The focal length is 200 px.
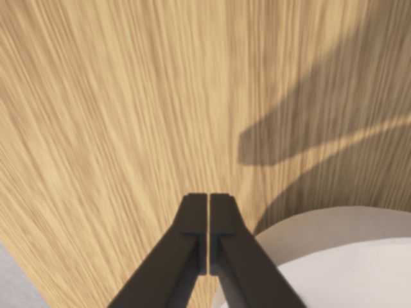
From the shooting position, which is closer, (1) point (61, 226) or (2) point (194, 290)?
(1) point (61, 226)

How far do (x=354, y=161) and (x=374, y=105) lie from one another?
0.030 meters

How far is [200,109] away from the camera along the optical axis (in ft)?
0.327

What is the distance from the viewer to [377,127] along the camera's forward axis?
0.101 m

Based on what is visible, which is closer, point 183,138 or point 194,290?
point 183,138

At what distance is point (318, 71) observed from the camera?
0.091m

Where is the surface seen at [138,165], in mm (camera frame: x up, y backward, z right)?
(-6, -114, -38)

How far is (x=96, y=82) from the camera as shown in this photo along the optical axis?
0.096 metres

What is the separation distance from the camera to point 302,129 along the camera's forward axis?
4.04 inches

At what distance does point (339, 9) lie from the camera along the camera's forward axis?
0.266ft

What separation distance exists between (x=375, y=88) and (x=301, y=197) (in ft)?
0.215

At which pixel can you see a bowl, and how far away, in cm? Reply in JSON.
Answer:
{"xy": [344, 270], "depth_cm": 14.1}

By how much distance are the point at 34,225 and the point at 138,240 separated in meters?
0.070

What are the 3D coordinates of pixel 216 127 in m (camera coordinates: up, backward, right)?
(0.014, -0.103, 0.005)

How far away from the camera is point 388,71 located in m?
0.090

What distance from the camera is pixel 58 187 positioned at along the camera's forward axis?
0.402 ft

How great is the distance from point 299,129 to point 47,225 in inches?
6.63
